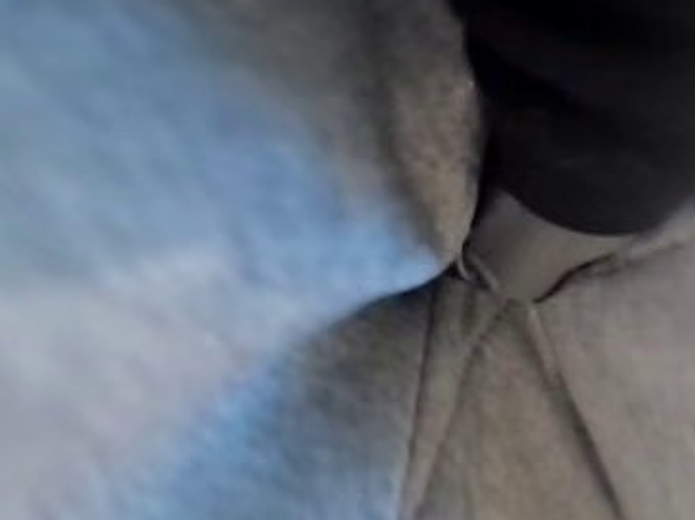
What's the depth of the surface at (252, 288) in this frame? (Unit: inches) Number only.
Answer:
2.8
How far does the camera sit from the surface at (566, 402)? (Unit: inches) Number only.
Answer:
3.7
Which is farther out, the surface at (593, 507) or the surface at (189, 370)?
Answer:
surface at (593, 507)
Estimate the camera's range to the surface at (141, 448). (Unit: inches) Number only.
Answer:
2.6
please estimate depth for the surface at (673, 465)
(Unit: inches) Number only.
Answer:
3.4
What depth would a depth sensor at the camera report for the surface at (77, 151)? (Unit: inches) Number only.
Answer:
2.4
